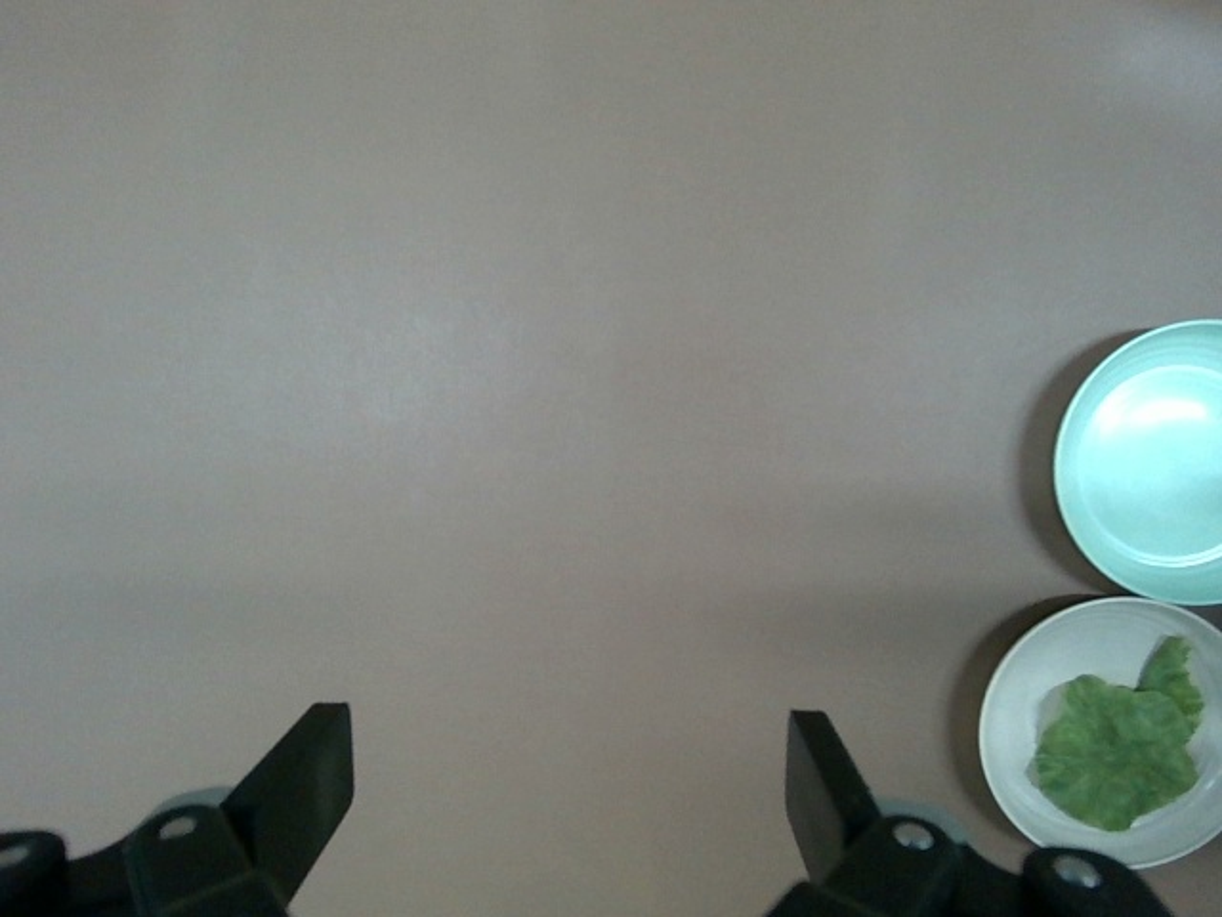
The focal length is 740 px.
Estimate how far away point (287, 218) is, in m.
0.54
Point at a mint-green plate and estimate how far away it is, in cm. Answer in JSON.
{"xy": [1138, 444], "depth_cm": 52.5}
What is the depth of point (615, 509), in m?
0.55
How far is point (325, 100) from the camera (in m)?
0.54
